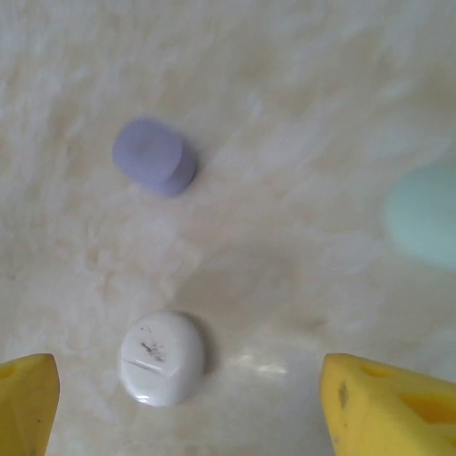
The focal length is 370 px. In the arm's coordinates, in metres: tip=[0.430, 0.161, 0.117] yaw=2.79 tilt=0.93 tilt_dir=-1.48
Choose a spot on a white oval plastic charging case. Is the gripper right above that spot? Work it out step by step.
White oval plastic charging case: at (162, 356)
Going straight down, the gripper lands at: (301, 366)
Offset right in the image: about -0.068 m
Offset up in the image: about 0.006 m
Image right, in the arm's axes = (cos(yaw), sin(yaw)) = (cos(2.79), sin(2.79)) = (-0.939, 0.344)
Image up, in the arm's axes = (-sin(yaw), cos(yaw)) = (-0.344, -0.939)
Move = offset right * image right + offset up * image up = -0.068 * (-0.939, 0.344) + 0.006 * (-0.344, -0.939) = (0.062, -0.029) m
New position = tip + move = (0.430, 0.161) + (0.062, -0.029) = (0.492, 0.132) m
Length of the move = sqrt(0.062^2 + (-0.029)^2) = 0.068 m
Lined up (within 0.02 m)? 0.068 >= 0.02, so no
